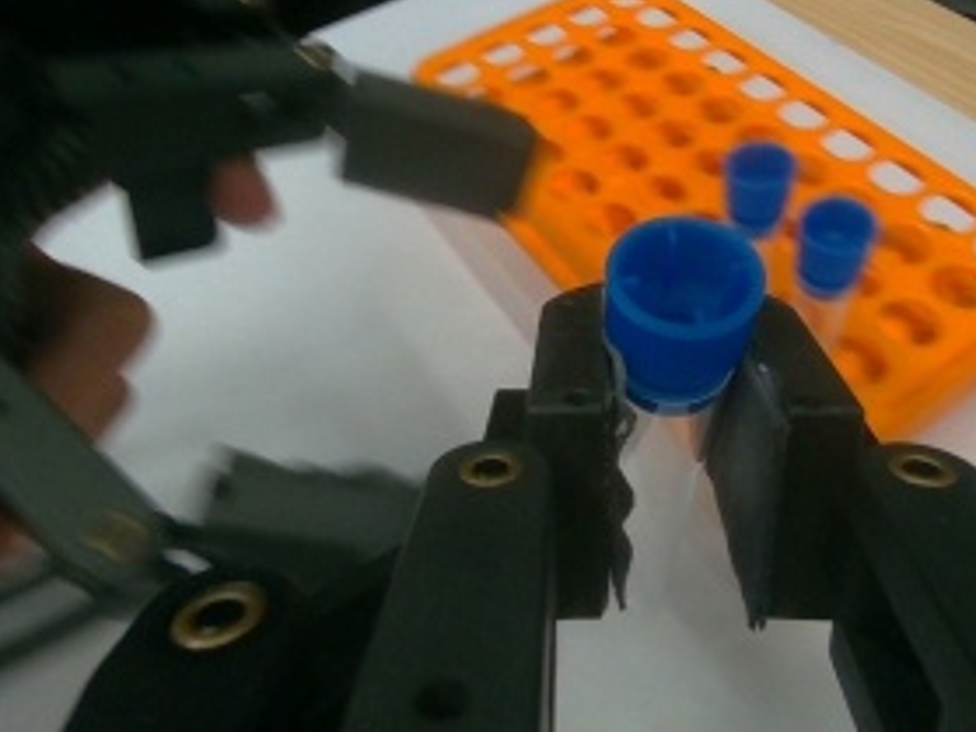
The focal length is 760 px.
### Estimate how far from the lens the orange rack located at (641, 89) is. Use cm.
About 30.2 cm

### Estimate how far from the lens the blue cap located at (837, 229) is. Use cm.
About 15.8 cm

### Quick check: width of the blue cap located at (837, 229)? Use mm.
About 14 mm

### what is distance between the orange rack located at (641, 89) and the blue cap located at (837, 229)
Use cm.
About 16.4 cm

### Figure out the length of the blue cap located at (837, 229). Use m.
About 0.020 m

